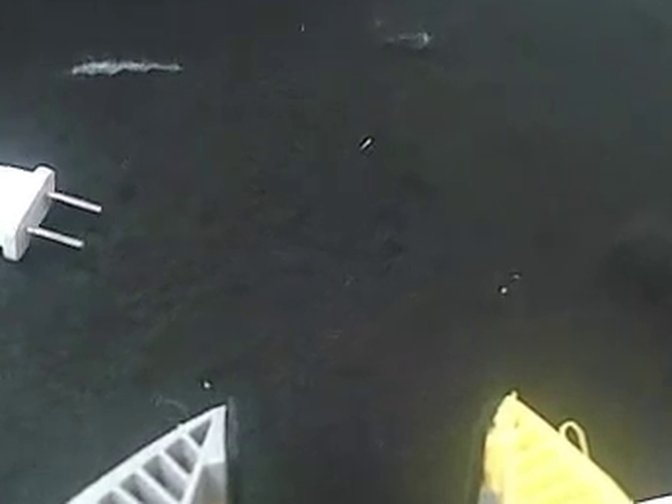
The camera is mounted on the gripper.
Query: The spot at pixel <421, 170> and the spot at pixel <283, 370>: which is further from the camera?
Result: The spot at pixel <421, 170>
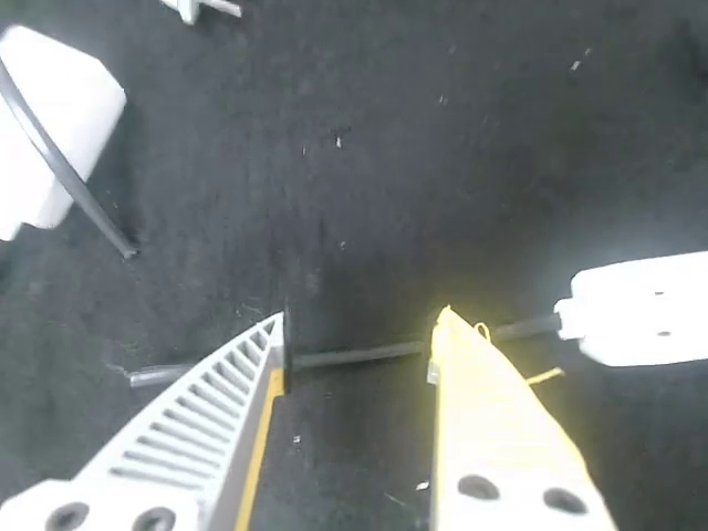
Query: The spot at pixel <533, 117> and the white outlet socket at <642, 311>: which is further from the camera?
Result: The spot at pixel <533, 117>
